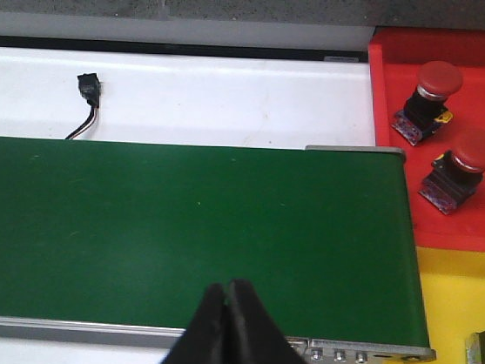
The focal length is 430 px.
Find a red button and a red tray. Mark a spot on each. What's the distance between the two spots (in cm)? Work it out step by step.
Red button: at (441, 78), depth ≈ 36.2 cm
Red tray: at (475, 228), depth ≈ 37.5 cm
Gap across the image ≈ 13.1 cm
Depth gap = 37.5 − 36.2 = 1.3 cm
Distance = √(gap across the image² + depth gap²) = √(13.1² + 1.3²) = 13.2 cm
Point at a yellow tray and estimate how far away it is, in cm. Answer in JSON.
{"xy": [464, 282], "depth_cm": 35.3}
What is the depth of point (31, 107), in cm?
46.6
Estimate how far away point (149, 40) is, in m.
0.498
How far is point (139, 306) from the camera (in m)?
0.288
